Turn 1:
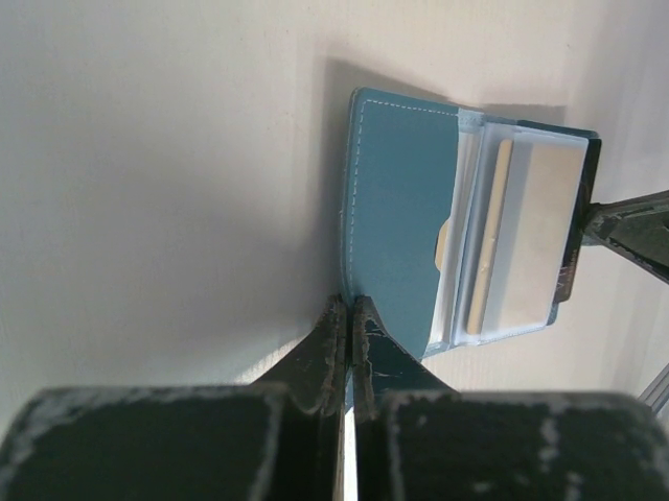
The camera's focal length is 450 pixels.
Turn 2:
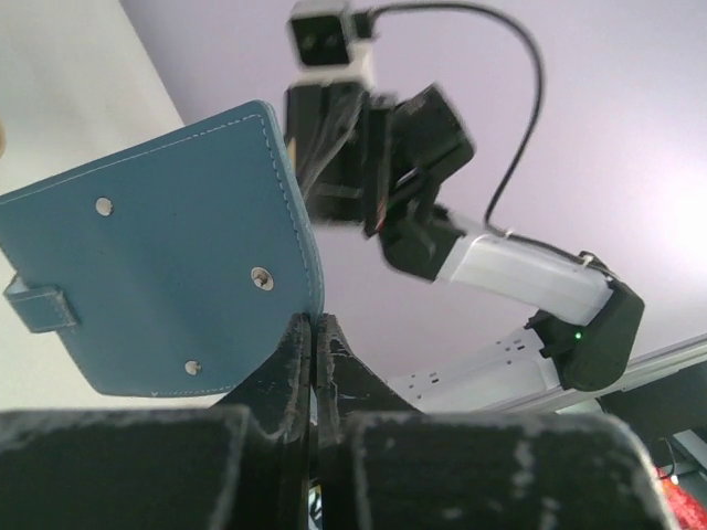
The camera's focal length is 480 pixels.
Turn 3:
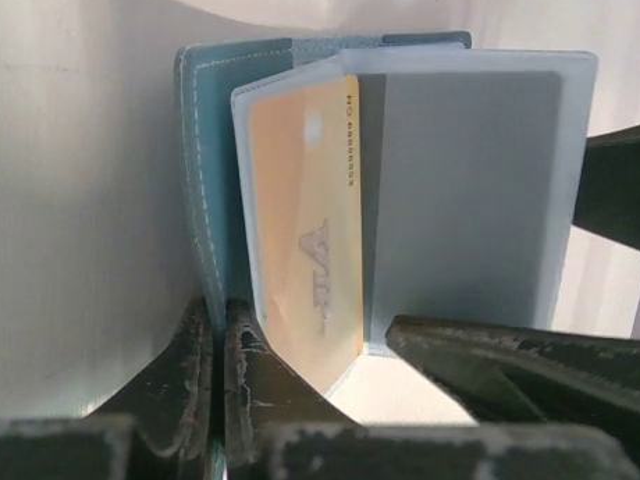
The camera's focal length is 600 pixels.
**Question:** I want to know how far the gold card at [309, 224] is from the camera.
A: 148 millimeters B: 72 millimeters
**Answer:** A

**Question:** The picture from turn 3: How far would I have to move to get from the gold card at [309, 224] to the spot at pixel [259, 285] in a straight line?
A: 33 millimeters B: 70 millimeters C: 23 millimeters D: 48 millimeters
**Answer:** C

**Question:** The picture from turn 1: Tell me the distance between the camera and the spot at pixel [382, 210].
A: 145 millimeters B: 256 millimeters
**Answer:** A

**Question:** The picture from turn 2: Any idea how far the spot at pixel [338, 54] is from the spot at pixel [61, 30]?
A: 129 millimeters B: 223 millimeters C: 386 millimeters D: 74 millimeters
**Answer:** C

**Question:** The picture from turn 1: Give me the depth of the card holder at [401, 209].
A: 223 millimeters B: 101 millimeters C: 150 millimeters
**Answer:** C

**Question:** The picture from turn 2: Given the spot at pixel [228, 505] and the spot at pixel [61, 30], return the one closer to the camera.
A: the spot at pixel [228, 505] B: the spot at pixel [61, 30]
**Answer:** A

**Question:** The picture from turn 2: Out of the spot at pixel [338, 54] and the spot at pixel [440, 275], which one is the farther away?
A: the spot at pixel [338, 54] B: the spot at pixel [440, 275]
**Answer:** B

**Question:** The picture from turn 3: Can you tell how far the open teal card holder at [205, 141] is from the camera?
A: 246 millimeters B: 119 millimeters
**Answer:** B

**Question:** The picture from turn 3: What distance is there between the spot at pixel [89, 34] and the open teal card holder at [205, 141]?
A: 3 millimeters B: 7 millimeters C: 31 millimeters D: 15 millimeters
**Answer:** C

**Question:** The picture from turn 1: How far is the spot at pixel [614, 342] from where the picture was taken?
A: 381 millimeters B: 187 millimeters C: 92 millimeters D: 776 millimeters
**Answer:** A

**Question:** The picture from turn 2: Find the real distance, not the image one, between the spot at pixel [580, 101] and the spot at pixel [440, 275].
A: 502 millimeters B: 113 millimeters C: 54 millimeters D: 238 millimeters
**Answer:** A

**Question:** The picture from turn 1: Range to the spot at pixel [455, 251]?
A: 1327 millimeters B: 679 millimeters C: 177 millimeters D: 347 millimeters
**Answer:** C

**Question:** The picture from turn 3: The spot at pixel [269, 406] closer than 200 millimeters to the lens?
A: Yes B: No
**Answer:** A

